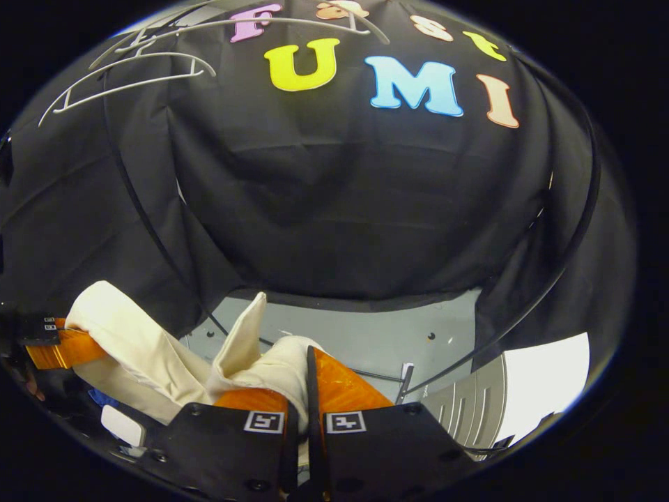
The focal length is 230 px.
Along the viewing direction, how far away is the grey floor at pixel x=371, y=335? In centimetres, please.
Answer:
That's 99.8 centimetres.
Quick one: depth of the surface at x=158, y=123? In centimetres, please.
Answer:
It's roughly 55.9 centimetres from the lens.
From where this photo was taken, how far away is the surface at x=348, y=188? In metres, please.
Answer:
0.803 metres from the camera.
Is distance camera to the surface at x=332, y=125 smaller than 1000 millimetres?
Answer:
Yes
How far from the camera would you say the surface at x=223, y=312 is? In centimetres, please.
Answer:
Estimated at 107.6 centimetres.
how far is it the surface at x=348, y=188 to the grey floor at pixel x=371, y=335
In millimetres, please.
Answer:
Estimated: 756 millimetres.
